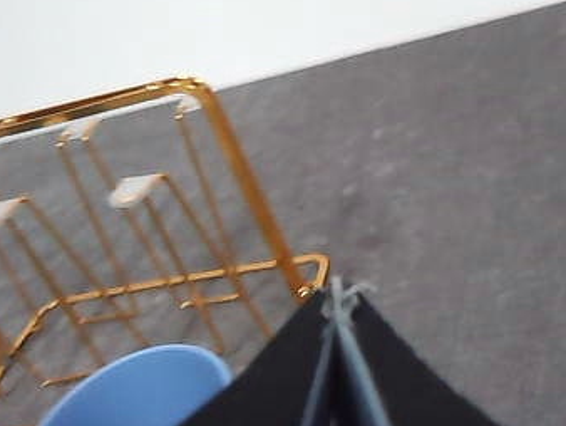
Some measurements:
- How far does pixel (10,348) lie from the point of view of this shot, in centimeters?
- ~54.6 cm
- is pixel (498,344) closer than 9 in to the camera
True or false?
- false
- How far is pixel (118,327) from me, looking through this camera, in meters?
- ~0.536 m
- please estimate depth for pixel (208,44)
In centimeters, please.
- ~83.2 cm
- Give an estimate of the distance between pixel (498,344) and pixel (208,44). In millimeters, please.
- ~542 mm
